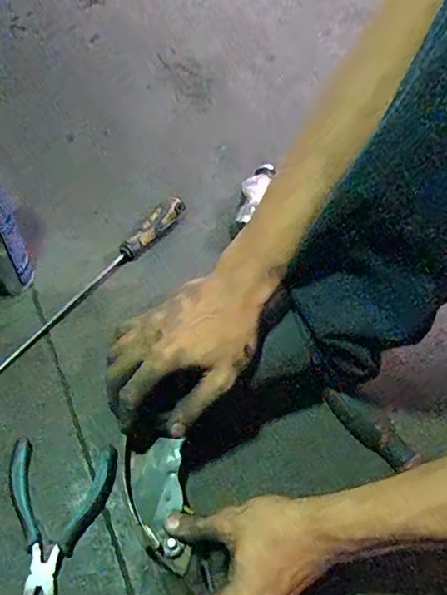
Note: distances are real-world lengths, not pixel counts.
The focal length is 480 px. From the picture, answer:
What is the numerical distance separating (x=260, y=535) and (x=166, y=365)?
0.145 m

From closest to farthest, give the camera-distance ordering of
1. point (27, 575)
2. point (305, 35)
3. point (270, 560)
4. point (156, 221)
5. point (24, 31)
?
point (270, 560)
point (27, 575)
point (156, 221)
point (24, 31)
point (305, 35)

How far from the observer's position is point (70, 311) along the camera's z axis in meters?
0.542

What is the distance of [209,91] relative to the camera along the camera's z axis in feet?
2.764

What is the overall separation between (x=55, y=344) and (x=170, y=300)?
0.615 feet

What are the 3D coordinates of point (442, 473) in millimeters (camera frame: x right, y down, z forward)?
(140, 116, 315)

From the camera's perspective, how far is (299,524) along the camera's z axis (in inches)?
13.24

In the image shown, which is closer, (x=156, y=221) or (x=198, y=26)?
(x=156, y=221)

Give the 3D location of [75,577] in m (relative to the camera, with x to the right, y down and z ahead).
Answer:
(-0.130, 0.249, 0.380)

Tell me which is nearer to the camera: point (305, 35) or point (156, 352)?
point (156, 352)

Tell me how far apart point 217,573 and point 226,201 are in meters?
0.462

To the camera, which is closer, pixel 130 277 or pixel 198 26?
pixel 130 277

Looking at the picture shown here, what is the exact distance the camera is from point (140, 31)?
35.83 inches

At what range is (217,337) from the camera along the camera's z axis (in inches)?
14.94

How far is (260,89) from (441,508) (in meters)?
0.758

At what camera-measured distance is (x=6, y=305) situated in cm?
54.2

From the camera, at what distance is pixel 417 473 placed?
0.326m

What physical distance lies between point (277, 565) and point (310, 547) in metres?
0.027

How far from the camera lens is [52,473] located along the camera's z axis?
17.18 inches

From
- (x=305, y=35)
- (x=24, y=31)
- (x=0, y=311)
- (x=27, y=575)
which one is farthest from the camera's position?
(x=305, y=35)

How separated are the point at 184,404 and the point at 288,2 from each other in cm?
86.2

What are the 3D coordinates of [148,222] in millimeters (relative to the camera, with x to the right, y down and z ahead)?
(-96, -89, 605)

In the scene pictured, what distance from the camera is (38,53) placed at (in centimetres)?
77.5
